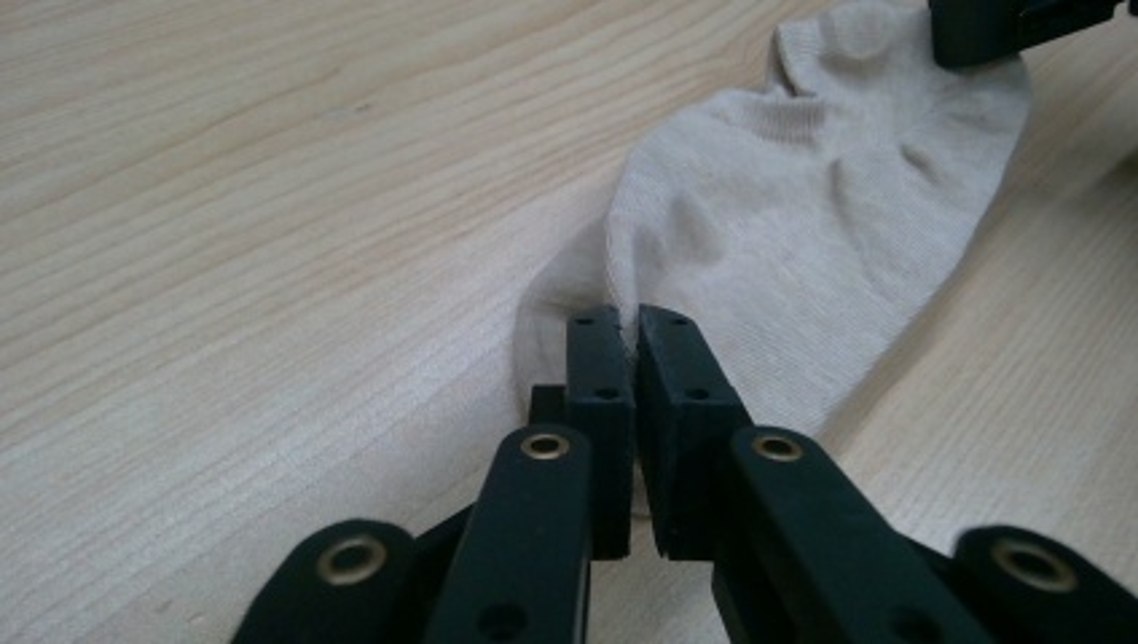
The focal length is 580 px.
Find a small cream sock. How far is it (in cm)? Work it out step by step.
Position in the image: (809, 189)
Edge pixels: (648, 136), (900, 328)
Span in the image = √((900 - 648)² + (328 - 136)²) = 317 px
Real span ≈ 8.8 cm
Depth = focal length × real span / span in the image = 580 × 8.8 / 317 = 16.1 cm
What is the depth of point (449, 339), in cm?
14.9
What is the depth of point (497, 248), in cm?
16.6
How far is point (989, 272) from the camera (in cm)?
18.4
